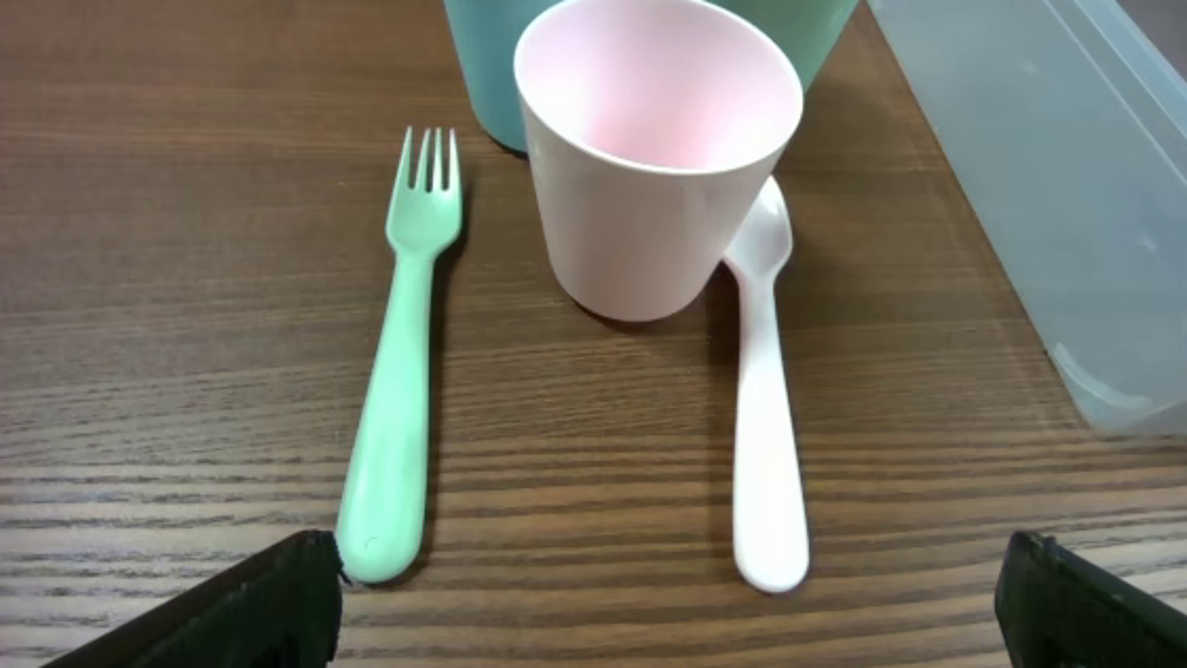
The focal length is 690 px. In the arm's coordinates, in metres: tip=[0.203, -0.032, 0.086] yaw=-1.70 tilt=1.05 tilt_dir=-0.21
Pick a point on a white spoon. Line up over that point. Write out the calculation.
White spoon: pixel (767, 396)
Spot straight below the gripper: (612, 662)
Offset right in the image ≈ 0.045 m
Offset up in the image ≈ 0.078 m
Image right, in the arm's axes = (cos(yaw), sin(yaw)) = (cos(-1.70), sin(-1.70)) = (-0.129, -0.992)
Image up, in the arm's axes = (-sin(yaw), cos(yaw)) = (0.992, -0.129)
Move = offset right × image right + offset up × image up = 0.045 × (-0.129, -0.992) + 0.078 × (0.992, -0.129) = (0.072, -0.055) m
Goal = tip + move = (0.203, -0.032) + (0.072, -0.055) = (0.275, -0.087) m
Length of the move = √(0.072² + (-0.055)²) = 0.091 m
Lined up before the move (within 0.02 m)? 0.091 ≥ 0.02, so no
